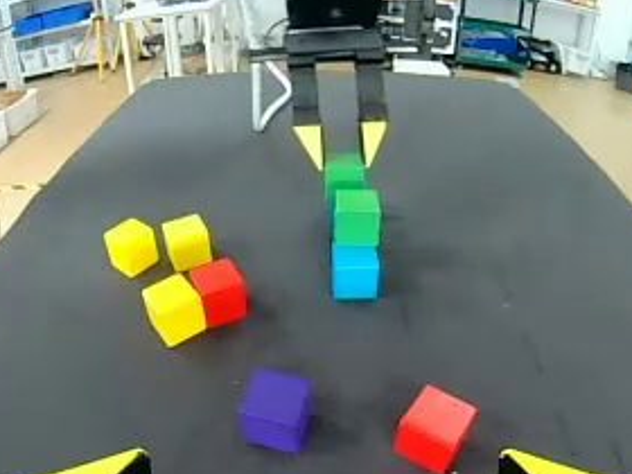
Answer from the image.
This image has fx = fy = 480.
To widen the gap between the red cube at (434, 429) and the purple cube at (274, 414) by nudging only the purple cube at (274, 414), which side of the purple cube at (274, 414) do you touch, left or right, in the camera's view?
Right.
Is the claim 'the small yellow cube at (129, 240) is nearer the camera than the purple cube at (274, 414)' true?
No.
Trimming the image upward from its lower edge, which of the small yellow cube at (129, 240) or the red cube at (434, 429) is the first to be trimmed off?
The red cube.
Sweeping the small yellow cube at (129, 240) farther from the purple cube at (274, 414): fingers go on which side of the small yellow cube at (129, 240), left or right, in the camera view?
Right.
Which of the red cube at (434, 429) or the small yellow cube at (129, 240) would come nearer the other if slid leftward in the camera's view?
The red cube.
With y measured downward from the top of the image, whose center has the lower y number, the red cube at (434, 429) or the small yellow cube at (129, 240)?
The small yellow cube.
